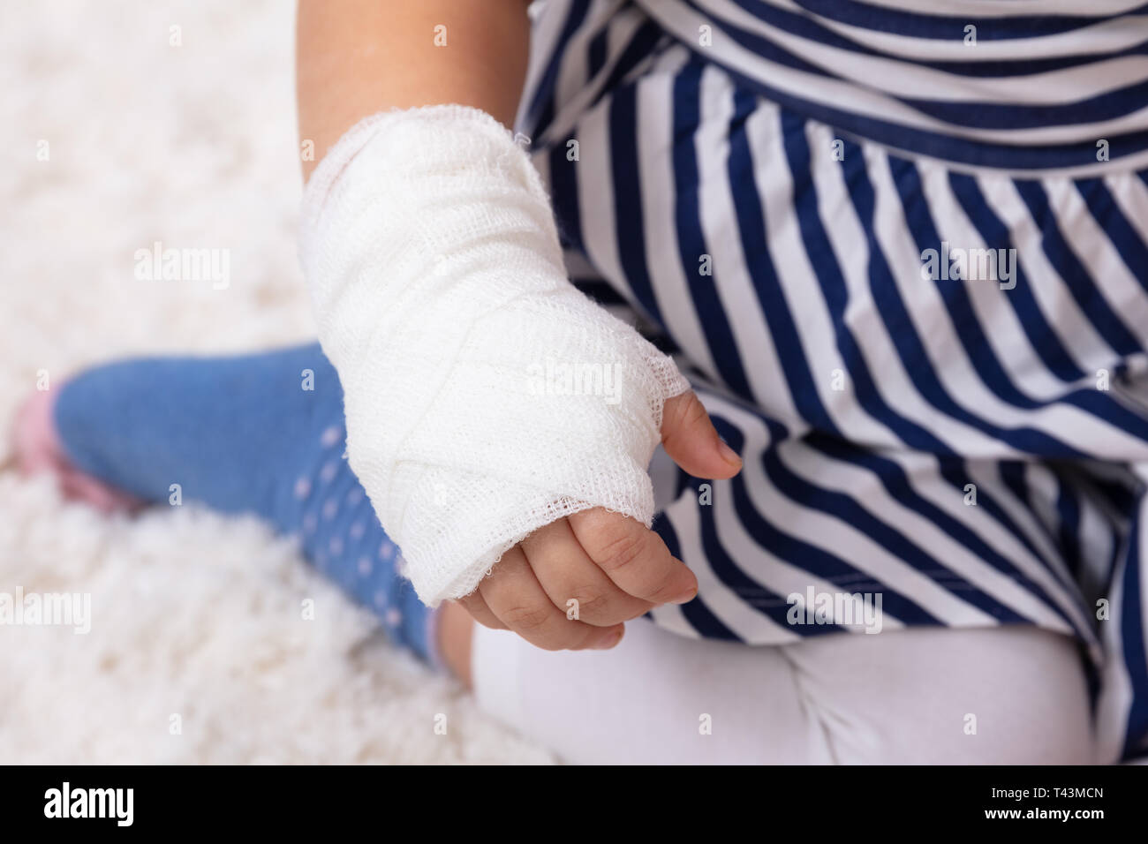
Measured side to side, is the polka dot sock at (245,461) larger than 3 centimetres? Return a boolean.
true
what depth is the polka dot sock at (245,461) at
From the viewpoint of this photo, the polka dot sock at (245,461) is 47.2 centimetres away.
